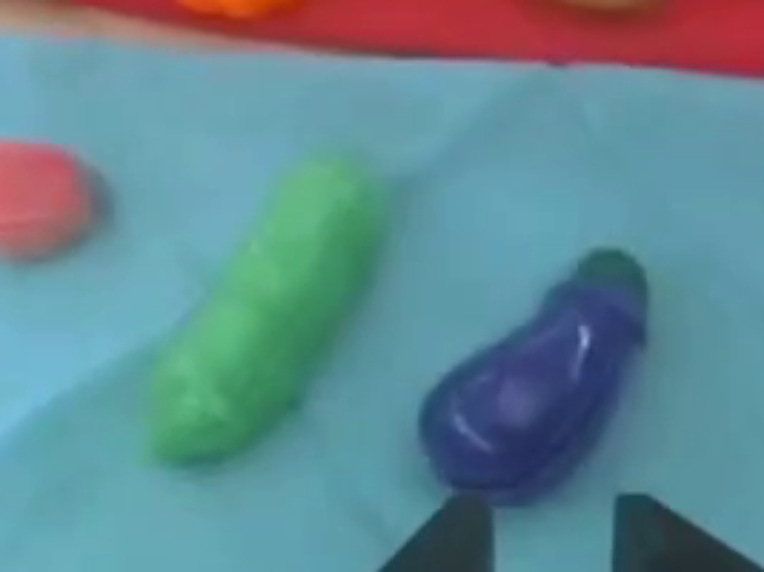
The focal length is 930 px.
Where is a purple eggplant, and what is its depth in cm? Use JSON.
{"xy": [533, 384], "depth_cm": 21.0}
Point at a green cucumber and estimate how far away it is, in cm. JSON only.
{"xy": [264, 307], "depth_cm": 22.1}
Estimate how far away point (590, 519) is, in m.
0.225
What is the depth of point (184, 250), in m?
0.252
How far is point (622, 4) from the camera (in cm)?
26.1
